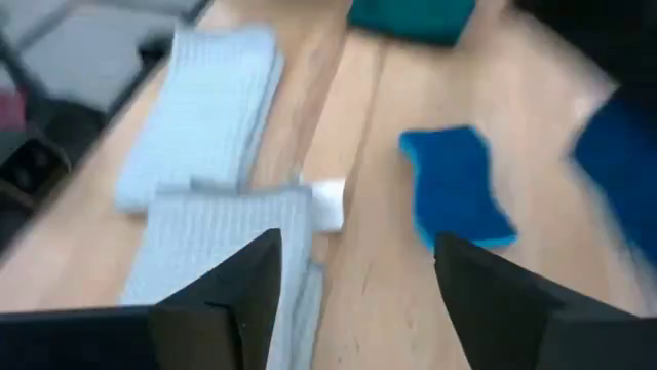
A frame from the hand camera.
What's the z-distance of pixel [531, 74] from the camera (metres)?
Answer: 0.340
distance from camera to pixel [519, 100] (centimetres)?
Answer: 32.0
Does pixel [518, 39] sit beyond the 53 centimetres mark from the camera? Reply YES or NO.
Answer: NO
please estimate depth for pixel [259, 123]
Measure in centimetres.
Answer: 29.5
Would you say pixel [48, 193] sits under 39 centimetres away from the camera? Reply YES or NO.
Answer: YES
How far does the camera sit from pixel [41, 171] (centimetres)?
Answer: 25.0
